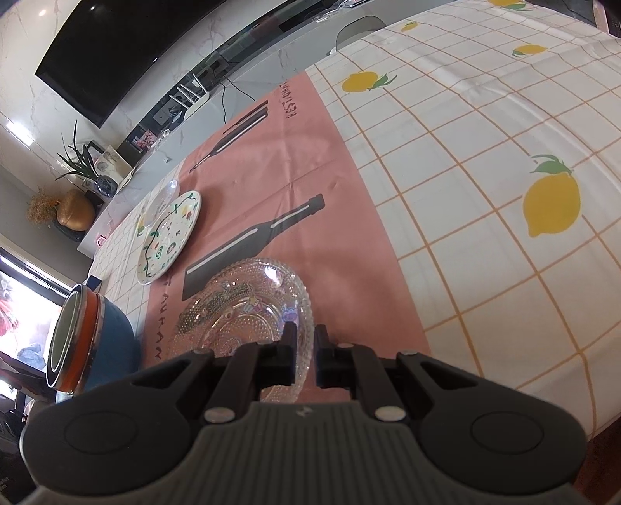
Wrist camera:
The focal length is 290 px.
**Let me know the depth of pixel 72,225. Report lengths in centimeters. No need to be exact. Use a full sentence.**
Pixel 72,225 lies at roughly 168 cm from the camera.

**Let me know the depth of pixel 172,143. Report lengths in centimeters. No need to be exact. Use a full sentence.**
Pixel 172,143 lies at roughly 140 cm from the camera.

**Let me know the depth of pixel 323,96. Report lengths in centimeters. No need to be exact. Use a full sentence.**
Pixel 323,96 lies at roughly 33 cm from the camera.

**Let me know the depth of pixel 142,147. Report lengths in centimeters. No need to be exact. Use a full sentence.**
Pixel 142,147 lies at roughly 161 cm from the camera.

